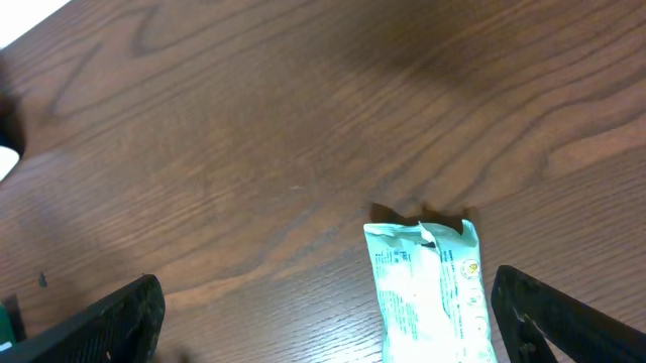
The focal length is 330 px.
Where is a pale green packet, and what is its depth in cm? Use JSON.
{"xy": [425, 257], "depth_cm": 21.8}
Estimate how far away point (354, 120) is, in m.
0.261
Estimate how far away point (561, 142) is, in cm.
22.1
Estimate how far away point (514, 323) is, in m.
0.080
